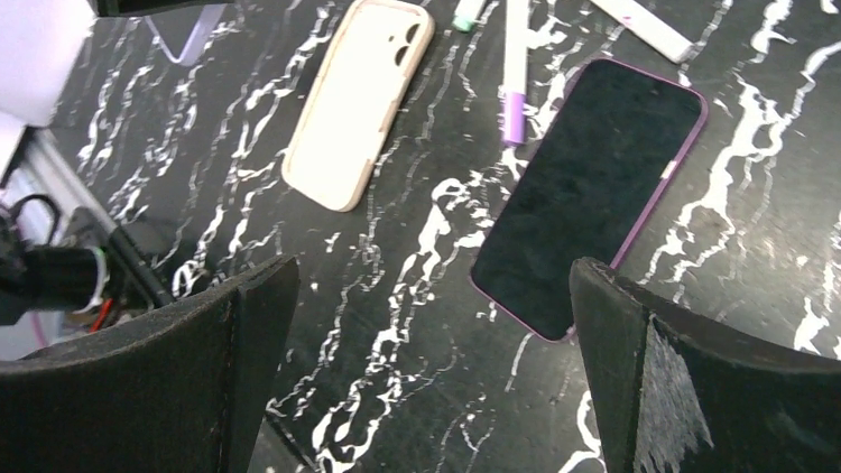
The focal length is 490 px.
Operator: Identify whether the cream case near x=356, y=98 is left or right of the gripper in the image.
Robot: left
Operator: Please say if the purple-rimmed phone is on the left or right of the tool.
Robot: right
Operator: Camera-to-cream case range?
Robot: 35.0 cm
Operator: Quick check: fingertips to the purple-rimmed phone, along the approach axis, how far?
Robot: 8.4 cm
